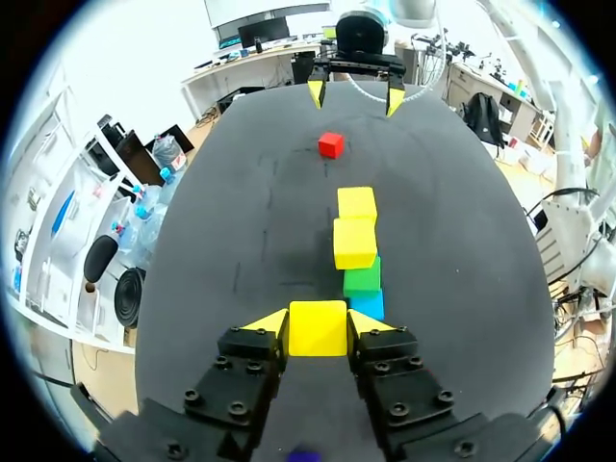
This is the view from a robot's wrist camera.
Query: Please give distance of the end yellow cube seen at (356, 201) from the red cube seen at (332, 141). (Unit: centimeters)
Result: 18.4
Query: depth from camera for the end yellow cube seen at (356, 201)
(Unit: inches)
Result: 6.3
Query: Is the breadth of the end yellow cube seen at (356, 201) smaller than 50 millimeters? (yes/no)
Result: Yes.
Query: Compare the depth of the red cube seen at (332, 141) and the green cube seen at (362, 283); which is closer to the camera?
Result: green cube
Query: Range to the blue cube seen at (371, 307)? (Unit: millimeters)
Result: 172
